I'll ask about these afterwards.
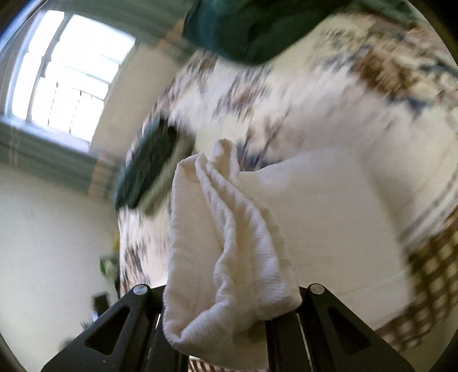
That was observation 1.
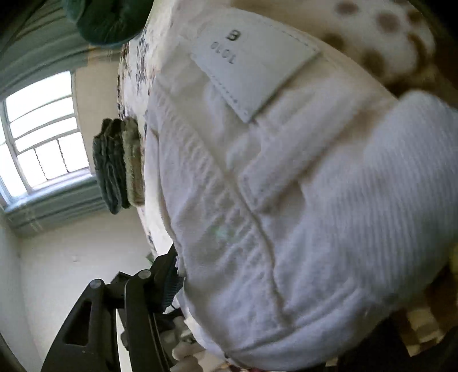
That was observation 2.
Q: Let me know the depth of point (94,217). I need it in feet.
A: around 6.7 ft
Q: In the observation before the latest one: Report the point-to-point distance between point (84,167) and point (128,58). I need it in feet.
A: around 4.3 ft
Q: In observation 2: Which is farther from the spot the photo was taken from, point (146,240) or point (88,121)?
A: point (146,240)
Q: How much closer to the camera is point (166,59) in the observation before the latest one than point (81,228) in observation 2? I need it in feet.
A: 2.2 ft
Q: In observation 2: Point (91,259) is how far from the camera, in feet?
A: around 5.4 ft
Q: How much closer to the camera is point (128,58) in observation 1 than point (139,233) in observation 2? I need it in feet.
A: 3.5 ft
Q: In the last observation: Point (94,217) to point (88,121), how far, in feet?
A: around 4.8 ft
